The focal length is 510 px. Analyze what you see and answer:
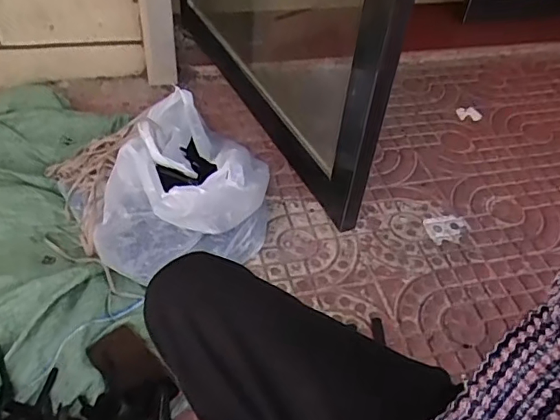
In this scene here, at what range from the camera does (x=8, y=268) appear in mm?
933

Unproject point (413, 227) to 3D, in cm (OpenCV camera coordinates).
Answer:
(30.4, 4.1, 117.0)

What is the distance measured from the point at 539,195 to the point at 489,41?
3.096ft

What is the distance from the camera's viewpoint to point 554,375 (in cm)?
32.6

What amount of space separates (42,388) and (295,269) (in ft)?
1.60

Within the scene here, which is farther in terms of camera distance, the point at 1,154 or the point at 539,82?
the point at 539,82

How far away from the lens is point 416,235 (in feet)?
3.78

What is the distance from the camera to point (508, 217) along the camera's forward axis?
1249 millimetres

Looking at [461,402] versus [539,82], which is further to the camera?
[539,82]

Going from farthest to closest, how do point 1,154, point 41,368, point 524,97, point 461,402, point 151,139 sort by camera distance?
1. point 524,97
2. point 1,154
3. point 151,139
4. point 41,368
5. point 461,402

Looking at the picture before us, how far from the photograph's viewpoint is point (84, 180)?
102.7cm

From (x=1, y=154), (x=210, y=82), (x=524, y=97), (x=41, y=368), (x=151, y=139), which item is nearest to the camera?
(x=41, y=368)

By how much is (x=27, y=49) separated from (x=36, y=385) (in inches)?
33.92

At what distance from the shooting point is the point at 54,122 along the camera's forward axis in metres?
1.19

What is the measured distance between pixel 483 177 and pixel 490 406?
3.741ft

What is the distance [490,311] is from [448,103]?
832 mm

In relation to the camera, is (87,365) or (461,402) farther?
(87,365)

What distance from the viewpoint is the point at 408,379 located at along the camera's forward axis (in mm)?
453

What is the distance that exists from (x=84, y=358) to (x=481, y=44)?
6.017 ft

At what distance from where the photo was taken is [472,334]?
968 millimetres

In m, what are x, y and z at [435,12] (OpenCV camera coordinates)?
(0.712, -0.909, 2.342)

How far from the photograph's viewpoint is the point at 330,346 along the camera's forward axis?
0.47 meters

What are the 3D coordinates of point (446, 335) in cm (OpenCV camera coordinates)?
(31.4, 23.6, 96.3)
